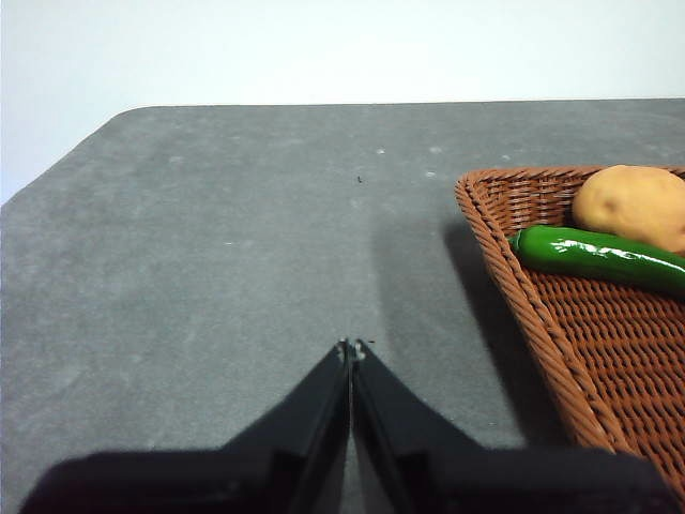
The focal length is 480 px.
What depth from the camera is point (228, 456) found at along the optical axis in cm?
5.6

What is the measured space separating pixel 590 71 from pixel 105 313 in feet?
2.453

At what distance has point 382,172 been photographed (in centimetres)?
53.1

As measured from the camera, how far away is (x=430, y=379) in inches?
11.07

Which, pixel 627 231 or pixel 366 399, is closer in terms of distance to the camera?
pixel 366 399

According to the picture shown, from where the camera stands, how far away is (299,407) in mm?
93

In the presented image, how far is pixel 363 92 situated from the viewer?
75.0 centimetres

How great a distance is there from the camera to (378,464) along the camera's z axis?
0.287 ft

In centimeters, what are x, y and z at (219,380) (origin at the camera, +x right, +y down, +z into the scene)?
(-7.5, 7.1, 28.1)

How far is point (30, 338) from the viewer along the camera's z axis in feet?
1.023

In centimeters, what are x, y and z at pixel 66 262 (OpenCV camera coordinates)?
(-22.3, 0.4, 38.5)

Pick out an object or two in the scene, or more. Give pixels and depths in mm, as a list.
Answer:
- slim dark-green vegetable (599, 257): 322 mm
- wicker basket (535, 321): 225 mm
- yellow-brown potato (632, 206): 321 mm

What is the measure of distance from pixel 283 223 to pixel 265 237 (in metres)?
0.027

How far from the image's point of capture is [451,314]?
330 mm

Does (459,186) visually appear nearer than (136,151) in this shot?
Yes

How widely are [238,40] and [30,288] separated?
1.592ft

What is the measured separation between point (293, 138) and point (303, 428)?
0.574 metres

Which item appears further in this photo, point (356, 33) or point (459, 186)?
point (356, 33)
